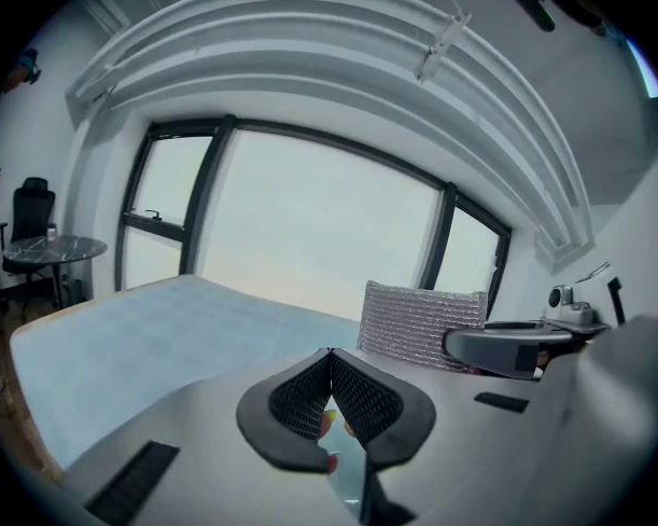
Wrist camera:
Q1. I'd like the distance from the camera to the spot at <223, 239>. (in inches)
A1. I'd estimate 39.6 inches.

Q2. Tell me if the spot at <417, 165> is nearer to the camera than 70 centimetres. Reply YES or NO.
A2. NO.

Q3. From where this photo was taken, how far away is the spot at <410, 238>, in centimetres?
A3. It's 109.5 centimetres away.

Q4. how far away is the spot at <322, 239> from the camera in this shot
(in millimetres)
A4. I'd estimate 1054 millimetres.

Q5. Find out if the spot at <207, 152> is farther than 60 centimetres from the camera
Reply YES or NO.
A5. YES.

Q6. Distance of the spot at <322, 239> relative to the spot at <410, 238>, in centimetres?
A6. Best guess: 63.2 centimetres.

